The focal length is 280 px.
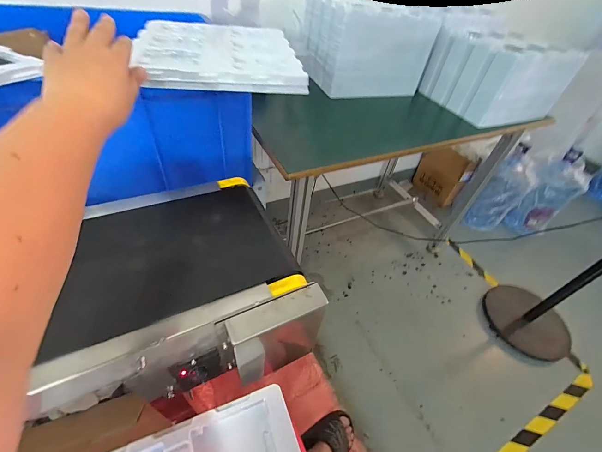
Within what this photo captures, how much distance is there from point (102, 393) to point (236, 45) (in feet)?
2.588

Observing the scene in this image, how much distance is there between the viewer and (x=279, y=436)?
0.361 m

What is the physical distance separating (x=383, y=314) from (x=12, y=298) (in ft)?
3.931

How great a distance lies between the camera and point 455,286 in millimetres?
1324

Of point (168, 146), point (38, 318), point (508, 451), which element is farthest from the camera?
point (508, 451)

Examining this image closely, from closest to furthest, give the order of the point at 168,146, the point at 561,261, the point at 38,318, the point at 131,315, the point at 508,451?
the point at 38,318
the point at 131,315
the point at 168,146
the point at 508,451
the point at 561,261

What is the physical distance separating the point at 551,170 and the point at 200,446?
1.834 m

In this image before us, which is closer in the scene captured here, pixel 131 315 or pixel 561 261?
pixel 131 315

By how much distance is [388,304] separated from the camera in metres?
1.227

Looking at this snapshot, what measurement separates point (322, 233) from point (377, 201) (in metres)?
0.495

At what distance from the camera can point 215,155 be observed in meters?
0.601

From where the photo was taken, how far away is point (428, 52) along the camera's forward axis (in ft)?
2.828

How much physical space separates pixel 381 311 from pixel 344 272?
23.7 cm

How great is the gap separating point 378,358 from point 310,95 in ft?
3.105

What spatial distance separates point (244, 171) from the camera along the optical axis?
0.658 m

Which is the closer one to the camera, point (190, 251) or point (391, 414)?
point (190, 251)

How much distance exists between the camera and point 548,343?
1153mm

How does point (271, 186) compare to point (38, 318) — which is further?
point (271, 186)

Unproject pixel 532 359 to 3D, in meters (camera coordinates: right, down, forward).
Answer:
(0.978, 0.565, 1.180)

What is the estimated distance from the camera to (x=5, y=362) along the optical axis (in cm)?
14.3

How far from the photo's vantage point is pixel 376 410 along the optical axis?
0.958 metres

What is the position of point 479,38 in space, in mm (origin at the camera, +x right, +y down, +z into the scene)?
(500, -527, 785)

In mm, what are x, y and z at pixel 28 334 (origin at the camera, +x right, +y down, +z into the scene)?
(-152, 61, 157)
